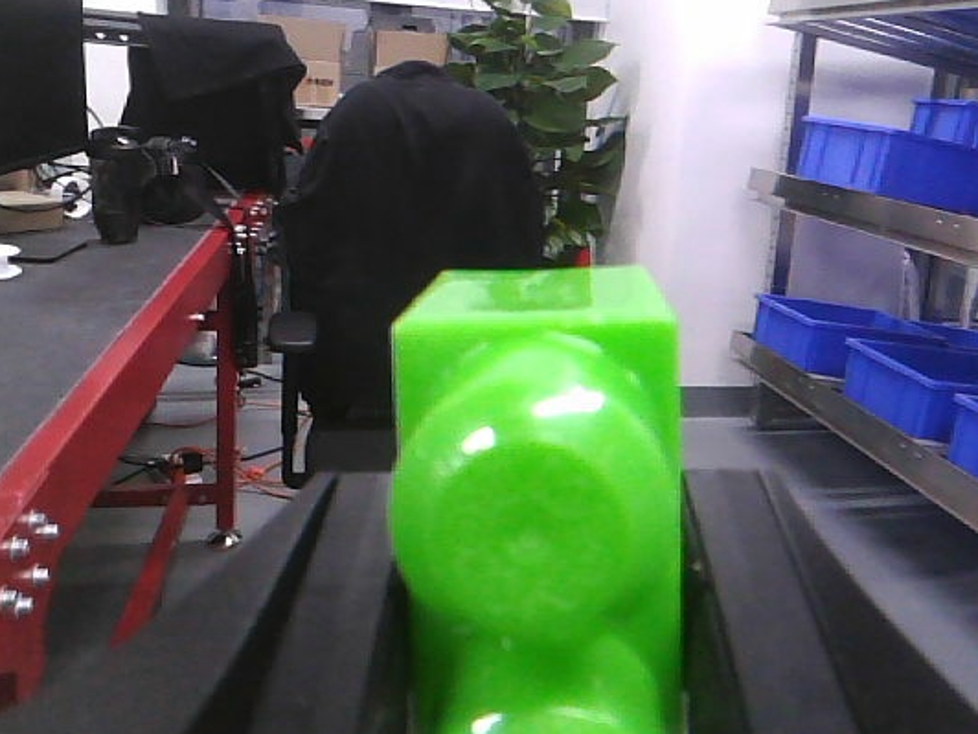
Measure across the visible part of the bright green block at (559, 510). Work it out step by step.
True size ≈ 2.9 cm
Endpoints: (390, 510), (682, 510)
Apparent size = 682 - 390 = 292 px
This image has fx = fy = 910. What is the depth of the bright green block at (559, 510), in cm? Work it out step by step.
Distance = focal length · true size / apparent size = 910 · 2.9 / 292 = 9.0 cm
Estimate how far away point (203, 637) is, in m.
0.075
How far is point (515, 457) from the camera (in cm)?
8.2
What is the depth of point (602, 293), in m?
0.108
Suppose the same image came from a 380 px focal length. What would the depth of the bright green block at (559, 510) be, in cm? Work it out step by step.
Distance = focal length · true size / apparent size = 380 · 2.9 / 292 = 3.8 cm
